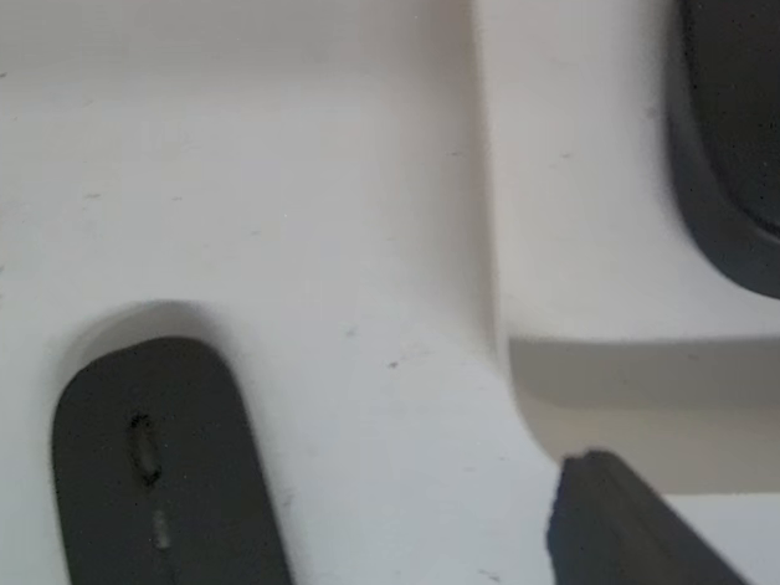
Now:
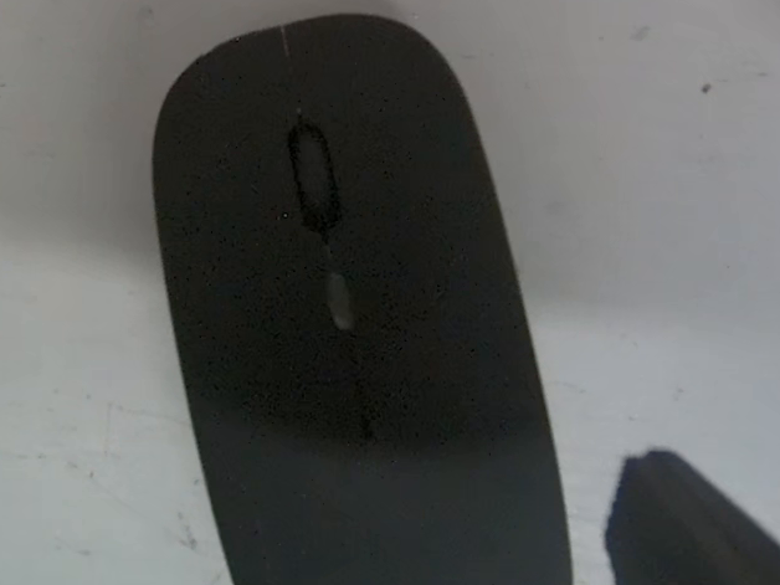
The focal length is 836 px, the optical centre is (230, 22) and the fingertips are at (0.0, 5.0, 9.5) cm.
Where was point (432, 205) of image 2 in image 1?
[217, 460]
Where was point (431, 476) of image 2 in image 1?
out of view
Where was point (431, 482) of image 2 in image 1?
out of view
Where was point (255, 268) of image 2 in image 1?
[110, 510]
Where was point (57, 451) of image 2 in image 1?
out of view
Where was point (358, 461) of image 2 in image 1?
out of view
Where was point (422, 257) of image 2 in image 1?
[212, 495]
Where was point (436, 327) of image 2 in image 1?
[223, 541]
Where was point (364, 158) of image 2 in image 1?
[176, 432]
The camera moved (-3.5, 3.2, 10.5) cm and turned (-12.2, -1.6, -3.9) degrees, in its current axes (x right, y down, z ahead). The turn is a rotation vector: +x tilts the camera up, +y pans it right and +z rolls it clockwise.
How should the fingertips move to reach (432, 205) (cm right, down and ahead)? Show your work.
Match in image 1: (217, 460)
Lens distortion: small
With the camera's turn undone = (217, 460) rotated by (12.2, 1.6, 3.9) degrees = (219, 252)
Disparity in x = 219 - 432 = -213 px
Pixels from centre = 219 - 230 = -11 px
Depth = (focal length * move right - pixels from centre * move ahead) / disparity = (836 * (-3.5) - (-11) * 10.5) / (-213) = (-2926 - (-115.5)) / (-213) = -2810.5 / (-213) = 13.2 cm
Right of the camera: about 3.2 cm
Down from the camera: about 2.7 cm
From the fingertips = (right, down, depth) - fingertips = (3.2, 2.7, 13.2) - (0.0, 5.0, 9.5) = (3.2, -2.3, 3.7) cm
Would closing now pinch that exact spot? no
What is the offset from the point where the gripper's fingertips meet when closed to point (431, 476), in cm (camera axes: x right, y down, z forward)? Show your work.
Match in image 1: out of view, so can't triangulate
Depth: about 13.4 cm
Right of the camera: about 3.2 cm
Down from the camera: about 6.8 cm
From the fingertips = (right, down, depth) - fingertips = (3.2, 6.8, 13.4) - (0.0, 5.0, 9.5) = (3.2, 1.8, 3.9) cm
Would closing now pinch that exact spot? no
